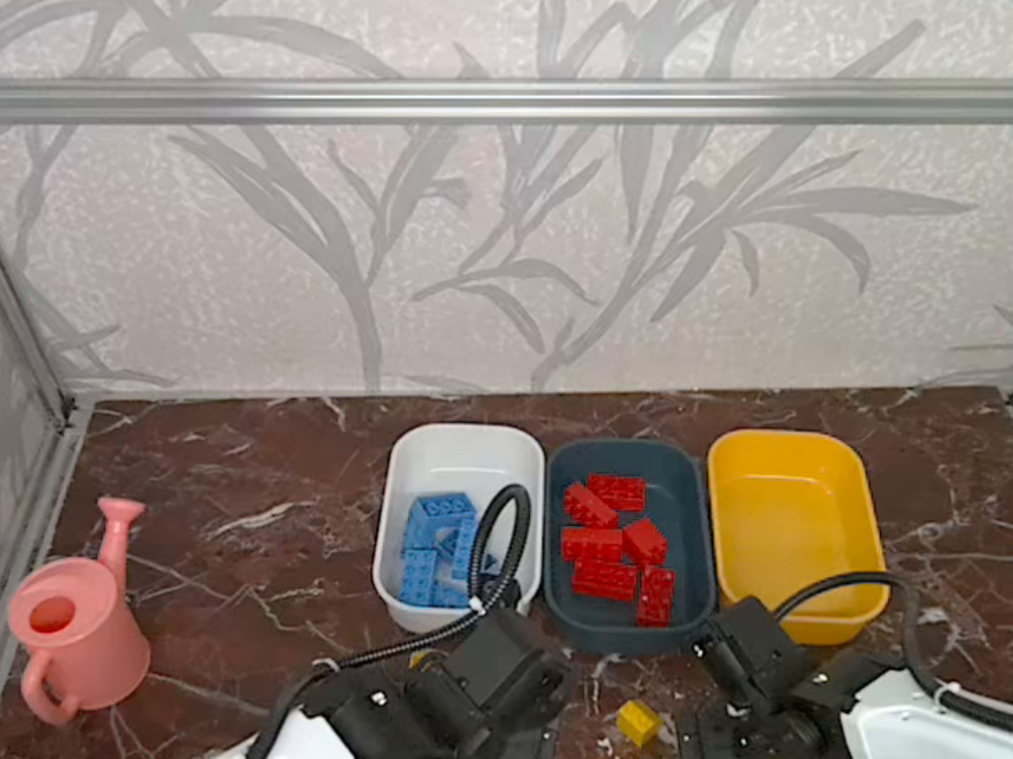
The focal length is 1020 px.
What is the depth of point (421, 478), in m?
1.12
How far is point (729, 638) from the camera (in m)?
0.73
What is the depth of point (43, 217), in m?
1.07
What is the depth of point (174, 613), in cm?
104.8
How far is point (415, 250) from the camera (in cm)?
111.7
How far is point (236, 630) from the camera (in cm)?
103.5
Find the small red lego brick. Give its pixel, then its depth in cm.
(644, 541), 106.1 cm
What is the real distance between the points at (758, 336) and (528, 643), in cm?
72.5
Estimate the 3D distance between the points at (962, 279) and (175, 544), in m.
0.92
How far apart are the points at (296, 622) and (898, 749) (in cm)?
61.9
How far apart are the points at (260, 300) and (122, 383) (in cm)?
22.9
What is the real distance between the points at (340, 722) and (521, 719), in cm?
12.4
